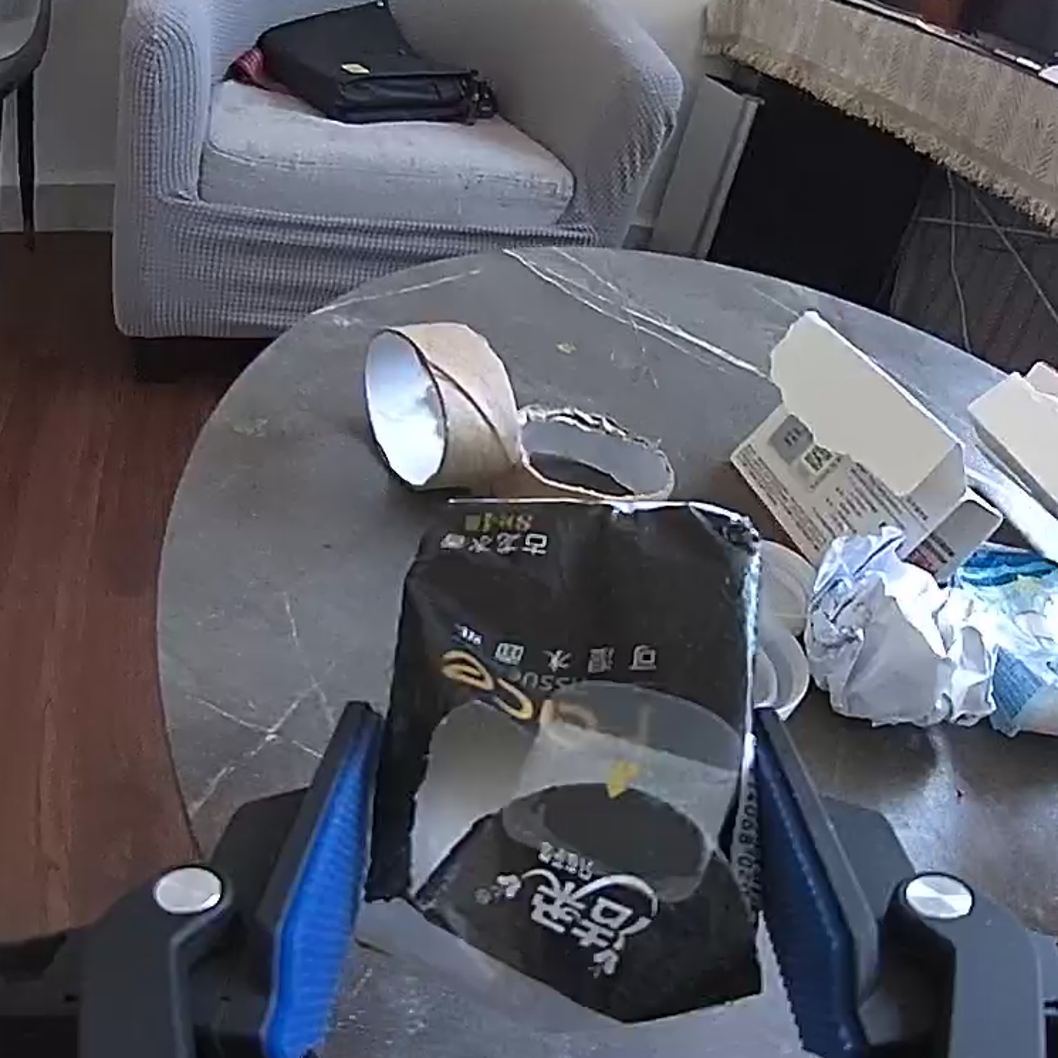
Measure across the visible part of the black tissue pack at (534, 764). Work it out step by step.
Physical span ≈ 4.5 cm
Endpoints: (381, 764), (746, 764)
Span in pixels = 746 - 381 = 365 px
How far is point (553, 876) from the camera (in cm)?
9.2
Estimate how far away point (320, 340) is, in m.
0.293
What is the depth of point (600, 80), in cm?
104.7
